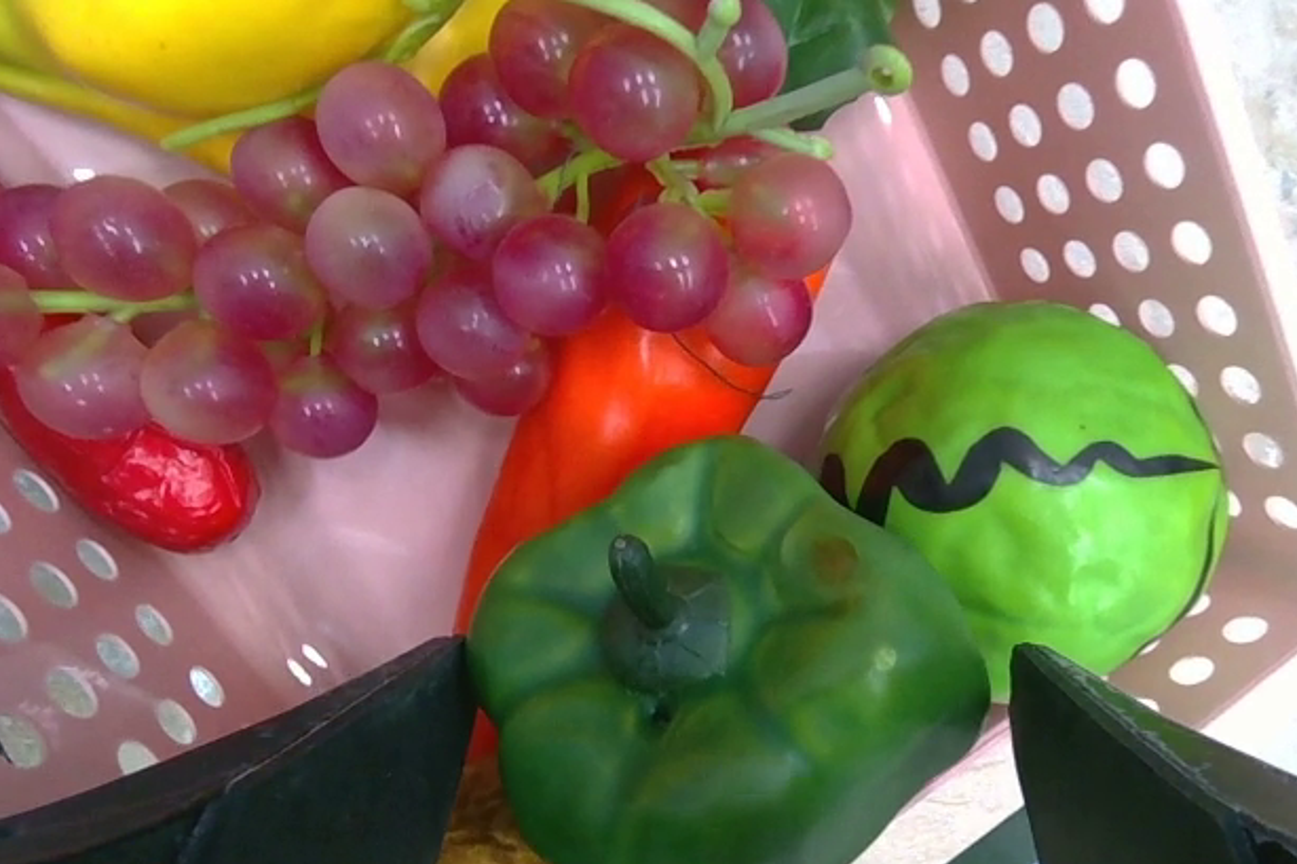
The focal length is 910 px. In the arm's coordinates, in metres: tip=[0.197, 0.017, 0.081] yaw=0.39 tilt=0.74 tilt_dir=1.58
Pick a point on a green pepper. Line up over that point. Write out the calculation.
Green pepper: at (725, 664)
Going straight down, the gripper lands at: (740, 661)
Gap right in the image ≈ -0.010 m
Gap up in the image ≈ 0.008 m
Image right, in the arm's axes = (cos(yaw), sin(yaw)) = (cos(0.39), sin(0.39)) = (0.925, 0.380)
Image up, in the arm's axes = (-sin(yaw), cos(yaw)) = (-0.380, 0.925)
Move = gap right × image right + gap up × image up = -0.010 × (0.925, 0.380) + 0.008 × (-0.380, 0.925) = (-0.012, 0.004) m
New position = tip + move = (0.197, 0.017) + (-0.012, 0.004) = (0.185, 0.021) m
Distance to move = √((-0.012)² + 0.004²) = 0.013 m
Already lined up (within 0.02 m)? 0.013 < 0.02, so yes
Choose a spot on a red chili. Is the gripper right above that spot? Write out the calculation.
Red chili: at (172, 491)
Going straight down, the gripper lands at: (740, 661)
Gap right in the image ≈ -0.092 m
Gap up in the image ≈ 0.025 m
Image right, in the arm's axes = (cos(yaw), sin(yaw)) = (cos(0.39), sin(0.39)) = (0.925, 0.380)
Image up, in the arm's axes = (-sin(yaw), cos(yaw)) = (-0.380, 0.925)
Move = gap right × image right + gap up × image up = -0.092 × (0.925, 0.380) + 0.025 × (-0.380, 0.925) = (-0.095, -0.012) m
New position = tip + move = (0.197, 0.017) + (-0.095, -0.012) = (0.102, 0.005) m
Distance to move = √((-0.095)² + (-0.012)²) = 0.096 m
Lined up (within 0.02 m)? 0.096 ≥ 0.02, so no
